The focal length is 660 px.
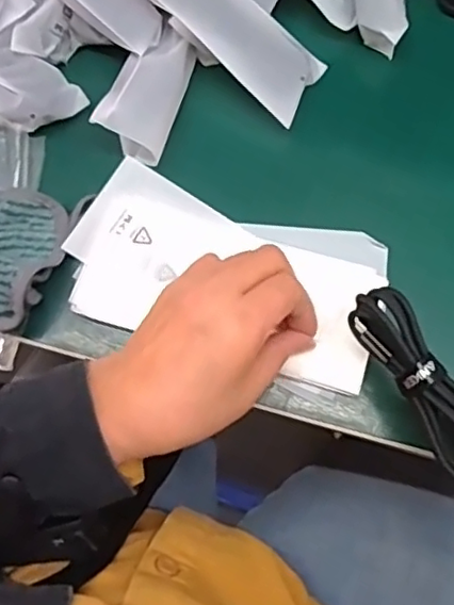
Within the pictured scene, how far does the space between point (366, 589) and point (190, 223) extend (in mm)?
275

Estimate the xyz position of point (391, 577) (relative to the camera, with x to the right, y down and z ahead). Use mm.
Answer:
(115, 190, 464)

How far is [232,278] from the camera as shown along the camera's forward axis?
0.331m

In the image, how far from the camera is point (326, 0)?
410mm

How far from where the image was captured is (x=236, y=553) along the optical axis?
15.22 inches

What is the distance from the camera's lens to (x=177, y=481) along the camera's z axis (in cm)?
52.7

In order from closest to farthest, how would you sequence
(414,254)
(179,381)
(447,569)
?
(179,381) → (414,254) → (447,569)

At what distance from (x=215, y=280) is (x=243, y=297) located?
0.019m

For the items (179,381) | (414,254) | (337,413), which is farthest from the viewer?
(414,254)

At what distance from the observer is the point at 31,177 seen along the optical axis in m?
0.411

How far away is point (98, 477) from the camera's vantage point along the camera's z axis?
1.044 feet

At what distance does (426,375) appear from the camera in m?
0.322

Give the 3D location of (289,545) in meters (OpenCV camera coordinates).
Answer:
(0.046, 0.175, 0.487)

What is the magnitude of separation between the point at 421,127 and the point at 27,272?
266 millimetres

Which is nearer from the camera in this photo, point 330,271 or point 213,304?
point 213,304

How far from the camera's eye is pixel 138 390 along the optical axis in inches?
12.65

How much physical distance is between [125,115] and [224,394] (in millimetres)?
181

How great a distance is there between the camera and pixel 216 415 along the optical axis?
329 millimetres

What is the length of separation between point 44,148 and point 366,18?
0.741 feet

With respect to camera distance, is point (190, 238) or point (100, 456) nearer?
point (100, 456)

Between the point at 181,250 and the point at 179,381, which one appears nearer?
the point at 179,381

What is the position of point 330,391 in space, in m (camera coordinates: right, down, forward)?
(0.060, 0.051, 0.381)

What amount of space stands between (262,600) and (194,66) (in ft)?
1.067
